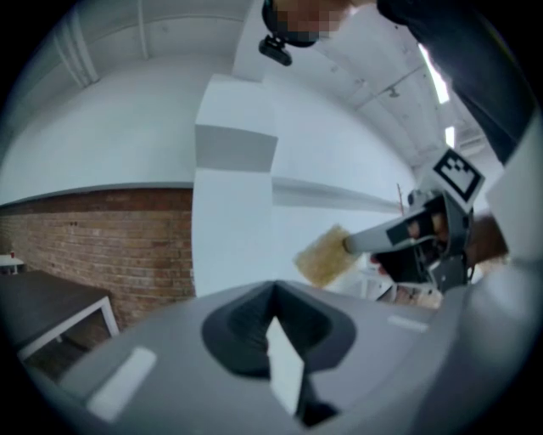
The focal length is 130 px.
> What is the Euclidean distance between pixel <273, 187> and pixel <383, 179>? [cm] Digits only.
177
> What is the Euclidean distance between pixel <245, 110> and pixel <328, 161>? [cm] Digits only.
78
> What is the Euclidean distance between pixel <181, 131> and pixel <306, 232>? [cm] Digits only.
108
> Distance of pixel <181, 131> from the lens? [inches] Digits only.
23
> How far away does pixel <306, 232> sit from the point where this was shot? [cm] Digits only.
94
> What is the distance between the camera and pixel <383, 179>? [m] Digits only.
1.49
